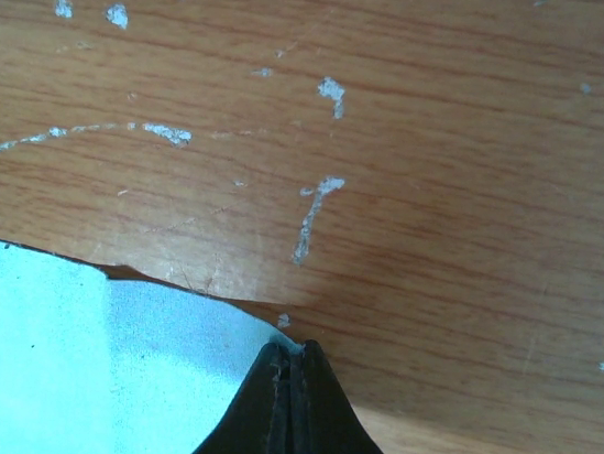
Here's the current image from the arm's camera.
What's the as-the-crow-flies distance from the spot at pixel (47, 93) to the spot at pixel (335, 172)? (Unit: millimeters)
About 64mm apart.
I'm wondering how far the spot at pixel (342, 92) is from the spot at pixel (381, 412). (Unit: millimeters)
Just about 70mm.
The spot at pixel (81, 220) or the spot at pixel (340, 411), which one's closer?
I'd say the spot at pixel (340, 411).
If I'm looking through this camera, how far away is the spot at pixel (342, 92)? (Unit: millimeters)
Roughly 79mm from the viewpoint.
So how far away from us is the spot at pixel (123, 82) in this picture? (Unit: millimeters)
It's about 86mm away.
